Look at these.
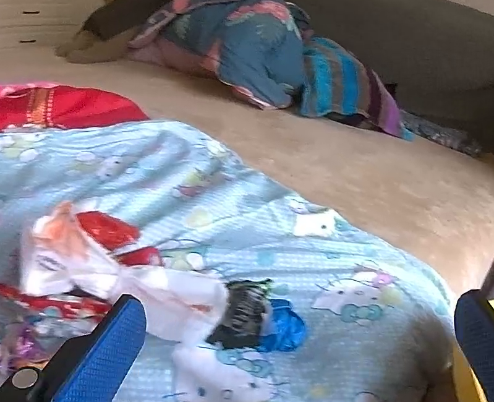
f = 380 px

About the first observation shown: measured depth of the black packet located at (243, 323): 0.3 m
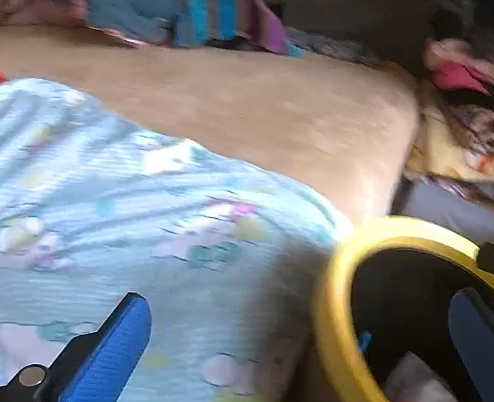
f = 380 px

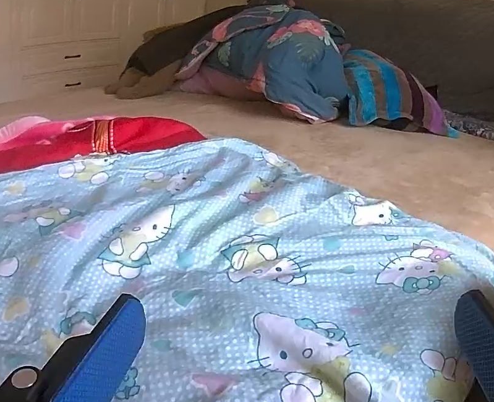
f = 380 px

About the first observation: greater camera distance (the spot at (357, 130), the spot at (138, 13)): the spot at (138, 13)
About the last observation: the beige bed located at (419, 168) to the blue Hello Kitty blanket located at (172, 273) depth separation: 0.4 m
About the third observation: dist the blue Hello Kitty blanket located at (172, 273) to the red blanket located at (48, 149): 0.5 m
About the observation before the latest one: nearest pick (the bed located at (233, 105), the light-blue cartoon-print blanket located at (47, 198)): the light-blue cartoon-print blanket
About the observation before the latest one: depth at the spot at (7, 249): 0.3 m
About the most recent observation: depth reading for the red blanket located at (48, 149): 0.7 m
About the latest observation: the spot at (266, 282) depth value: 0.4 m
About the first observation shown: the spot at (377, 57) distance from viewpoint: 1.6 m
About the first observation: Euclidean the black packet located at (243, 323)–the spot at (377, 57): 1.6 m
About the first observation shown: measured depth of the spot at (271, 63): 1.1 m
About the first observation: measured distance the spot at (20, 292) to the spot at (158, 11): 1.4 m
